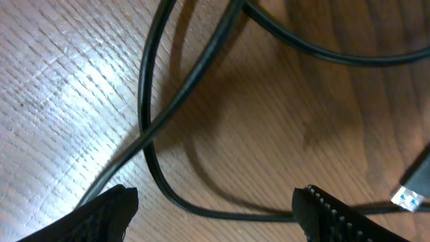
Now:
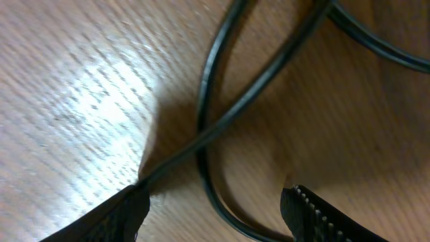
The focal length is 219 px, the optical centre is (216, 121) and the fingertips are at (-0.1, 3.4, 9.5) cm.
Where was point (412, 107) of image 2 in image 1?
[328, 88]
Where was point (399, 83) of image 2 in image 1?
[316, 69]
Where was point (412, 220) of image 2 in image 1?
[338, 184]
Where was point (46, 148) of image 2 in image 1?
[14, 131]
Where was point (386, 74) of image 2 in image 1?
[304, 63]
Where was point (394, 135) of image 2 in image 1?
[316, 112]
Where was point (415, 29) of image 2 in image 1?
[322, 24]
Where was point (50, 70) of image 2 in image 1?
[12, 62]
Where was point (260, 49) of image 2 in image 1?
[195, 41]
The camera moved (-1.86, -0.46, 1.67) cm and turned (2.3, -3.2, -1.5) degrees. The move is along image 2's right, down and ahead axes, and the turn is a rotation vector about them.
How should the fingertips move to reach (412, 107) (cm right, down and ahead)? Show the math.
Same point in image 1: (328, 88)
Lens distortion: small
Corrected for the turn = (328, 88) rotated by (-2.3, 3.2, 1.5) degrees = (344, 99)
Disparity in x = 344 - 412 = -68 px
Pixels from centre = 344 - 216 = 128 px
Depth = (focal length * move right - pixels from centre * move ahead) / disparity = (219 * (-1.86) - 128 * 1.67) / (-68) = (-407.34 - 213.76) / (-68) = -621.1 / (-68) = 9.1 cm
Right of the camera = (x - centre x) * depth / focal length = (412 - 216) * 9.1 / 219 = 8.1 cm
Down from the camera = (y - centre y) * depth / focal length = (107 - 121) * 9.1 / 219 = -0.6 cm
From the fingertips = (right, down, depth) - fingertips = (8.1, -0.6, 9.1) - (-0.1, 3.4, 9.5) = (8.2, -4.0, -0.4) cm
Between the fingers? no
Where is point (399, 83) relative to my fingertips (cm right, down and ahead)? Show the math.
Same point in image 1: (316, 69)
Lens distortion: small
Corrected for the turn = (316, 69) rotated by (-2.3, 3.2, 1.5) degrees = (331, 80)
Disparity in x = 331 - 399 = -68 px
Pixels from centre = 331 - 216 = 115 px
Depth = (focal length * move right - pixels from centre * move ahead) / disparity = (219 * (-1.86) - 115 * 1.67) / (-68) = (-407.34 - 192.05) / (-68) = -599.39 / (-68) = 8.8 cm
Right of the camera = (x - centre x) * depth / focal length = (399 - 216) * 8.8 / 219 = 7.4 cm
Down from the camera = (y - centre y) * depth / focal length = (83 - 121) * 8.8 / 219 = -1.5 cm
From the fingertips = (right, down, depth) - fingertips = (7.4, -1.5, 8.8) - (-0.1, 3.4, 9.5) = (7.5, -4.9, -0.7) cm
Between the fingers? no
